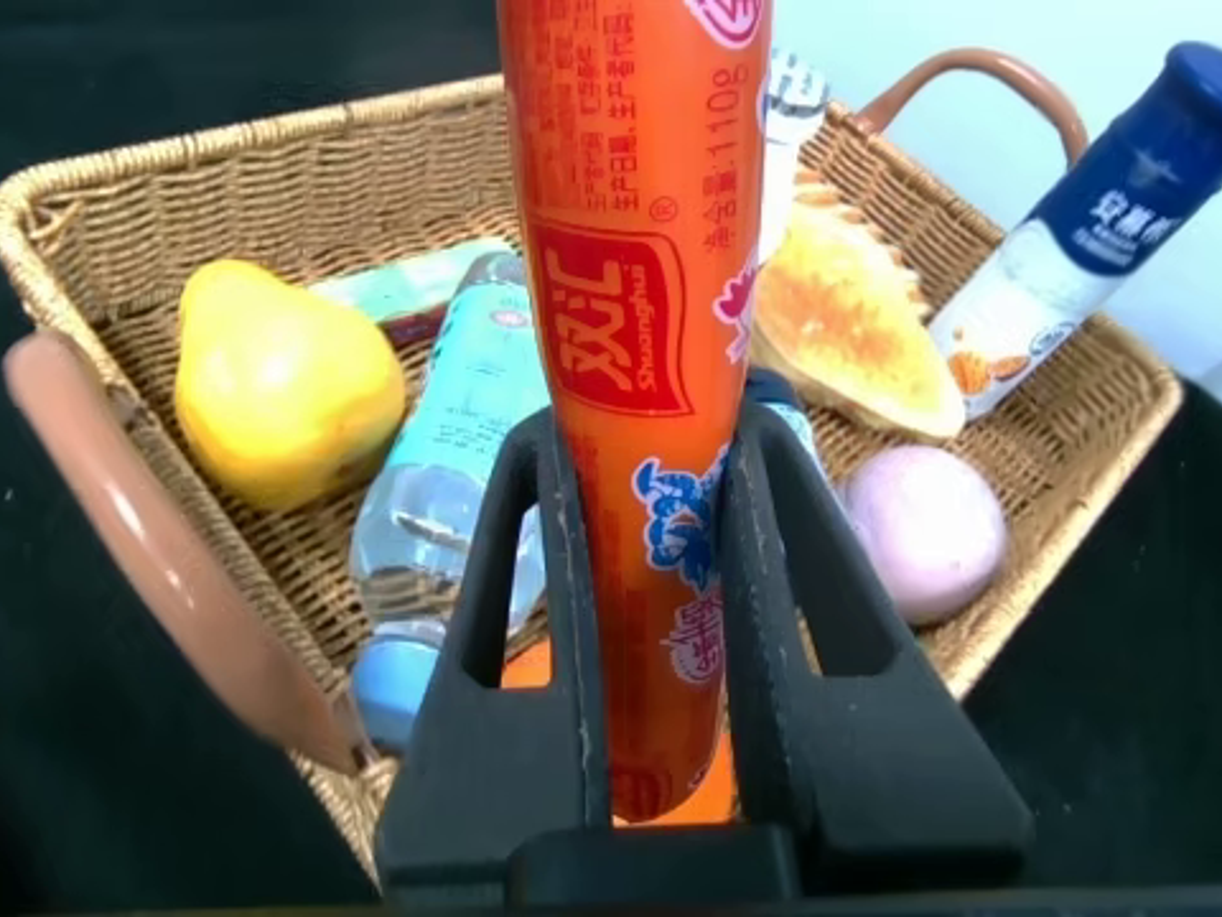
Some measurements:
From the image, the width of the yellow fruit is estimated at 6.6 centimeters.
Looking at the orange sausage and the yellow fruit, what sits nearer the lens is the orange sausage.
